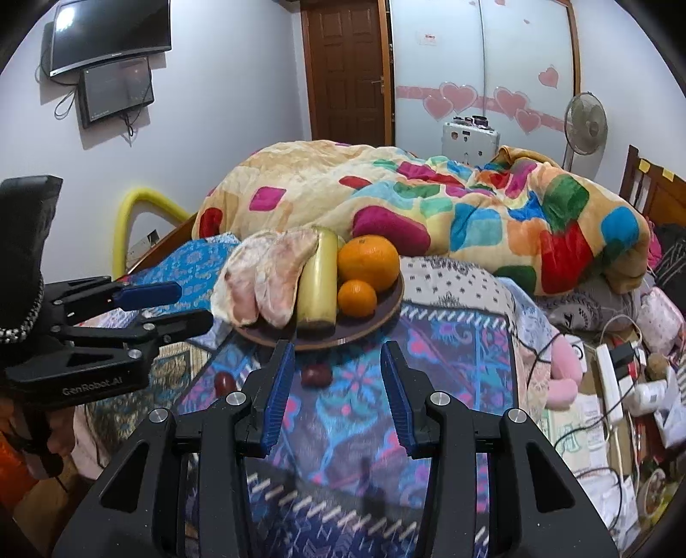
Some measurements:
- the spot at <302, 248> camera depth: 24.6cm
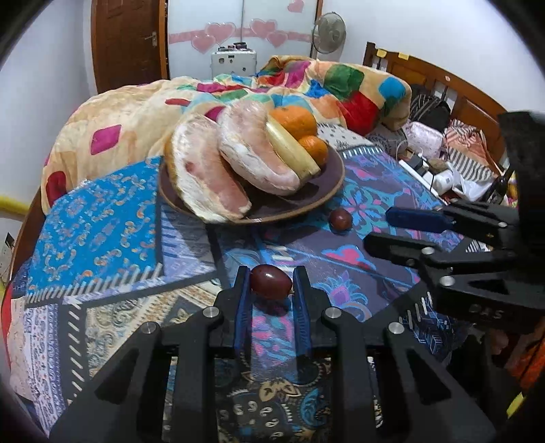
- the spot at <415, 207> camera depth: 20.2cm
